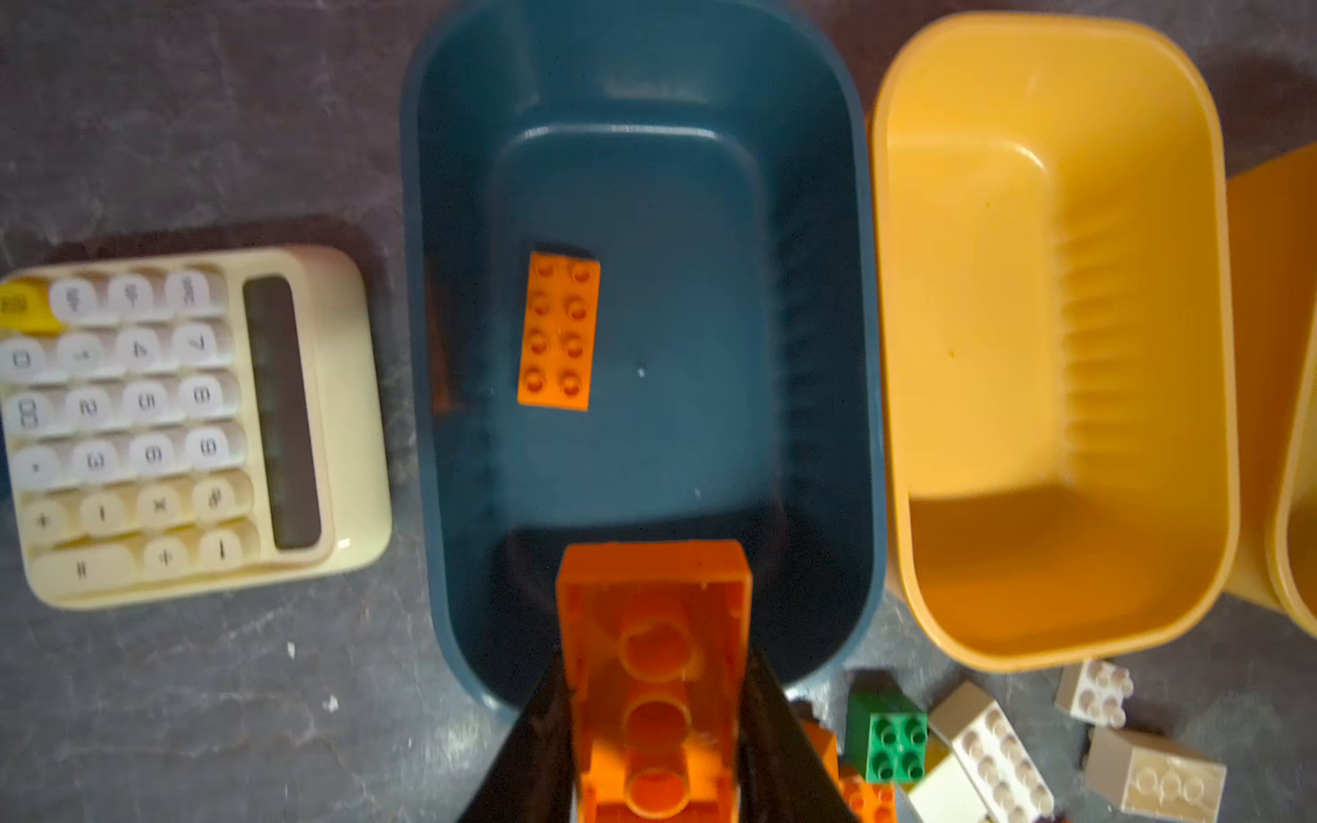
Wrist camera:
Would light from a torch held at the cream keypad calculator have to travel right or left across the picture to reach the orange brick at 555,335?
Right.
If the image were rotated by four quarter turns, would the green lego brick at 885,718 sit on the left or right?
Right.
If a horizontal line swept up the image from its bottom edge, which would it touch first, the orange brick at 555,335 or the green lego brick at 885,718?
The green lego brick.
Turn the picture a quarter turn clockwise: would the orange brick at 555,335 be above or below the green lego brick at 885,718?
Above.
